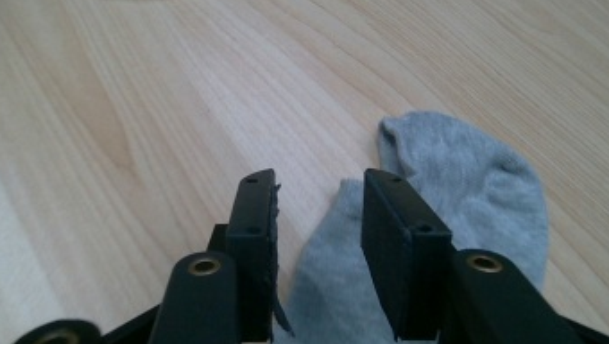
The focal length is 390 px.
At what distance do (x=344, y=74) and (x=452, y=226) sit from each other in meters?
0.08

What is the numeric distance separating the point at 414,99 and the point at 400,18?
55mm

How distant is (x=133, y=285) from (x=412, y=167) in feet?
0.36

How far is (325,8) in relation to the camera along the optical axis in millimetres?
205

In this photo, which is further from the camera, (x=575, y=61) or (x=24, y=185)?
(x=575, y=61)

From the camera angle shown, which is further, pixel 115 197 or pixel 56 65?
pixel 56 65

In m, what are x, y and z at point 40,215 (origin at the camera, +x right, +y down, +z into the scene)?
(-0.090, 0.015, 0.127)

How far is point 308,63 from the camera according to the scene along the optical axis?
0.18 metres

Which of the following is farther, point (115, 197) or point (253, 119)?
point (253, 119)

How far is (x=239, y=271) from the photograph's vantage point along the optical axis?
0.235ft

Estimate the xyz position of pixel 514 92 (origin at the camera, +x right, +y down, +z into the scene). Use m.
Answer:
(0.106, -0.040, 0.200)

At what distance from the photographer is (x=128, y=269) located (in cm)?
12.5

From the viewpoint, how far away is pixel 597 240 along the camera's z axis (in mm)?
165

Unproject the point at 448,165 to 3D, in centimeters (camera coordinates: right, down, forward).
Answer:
(5.9, -0.3, 16.1)

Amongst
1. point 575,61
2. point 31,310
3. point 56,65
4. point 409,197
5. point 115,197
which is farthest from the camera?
point 575,61

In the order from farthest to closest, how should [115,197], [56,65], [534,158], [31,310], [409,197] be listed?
[534,158]
[56,65]
[115,197]
[31,310]
[409,197]

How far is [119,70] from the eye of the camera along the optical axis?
162mm

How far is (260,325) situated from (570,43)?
24.4 cm

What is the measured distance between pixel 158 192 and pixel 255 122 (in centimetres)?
4.9

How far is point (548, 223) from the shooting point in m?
0.17

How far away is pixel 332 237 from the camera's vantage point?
143 millimetres

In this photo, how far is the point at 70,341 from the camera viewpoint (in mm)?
54
